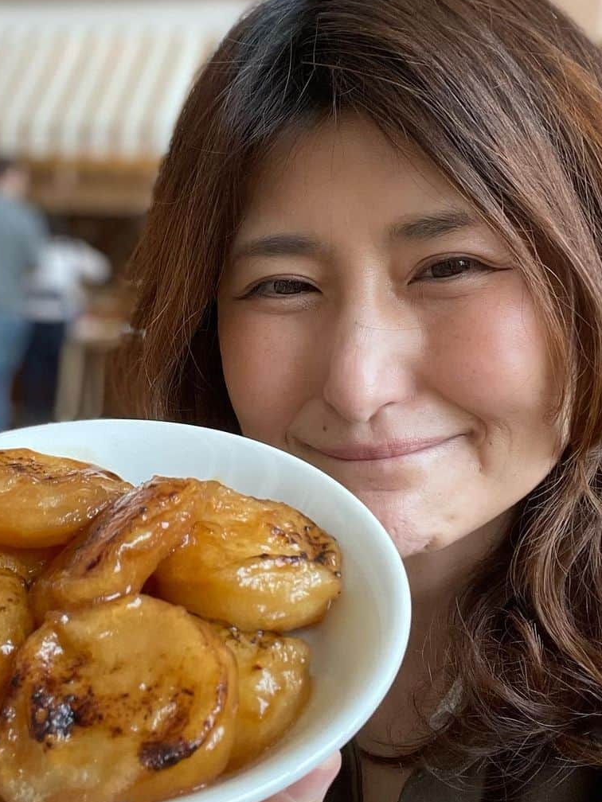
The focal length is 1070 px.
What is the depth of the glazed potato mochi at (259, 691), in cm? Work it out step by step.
Endpoints: (223, 627), (234, 772)
Real size ≈ 3.9 cm
Size in pixels = √((234 − 223)² + (772 − 627)²) = 145 px
Distance from the camera = focal length × real size / size in pixels = 1070 × 3.9 / 145 = 28.8 cm
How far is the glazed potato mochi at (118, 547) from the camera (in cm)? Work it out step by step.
Endpoints: (41, 619), (182, 479)
Real size ≈ 5.2 cm
Size in pixels = √((182 − 41)² + (619 − 479)²) = 199 px
Distance from the camera = focal length × real size / size in pixels = 1070 × 5.2 / 199 = 28.0 cm
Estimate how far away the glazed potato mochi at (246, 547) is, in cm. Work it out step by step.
Endpoints: (190, 530), (336, 599)
Real size ≈ 4.4 cm
Size in pixels = √((336 − 190)² + (599 − 530)²) = 161 px
Distance from the camera = focal length × real size / size in pixels = 1070 × 4.4 / 161 = 29.2 cm
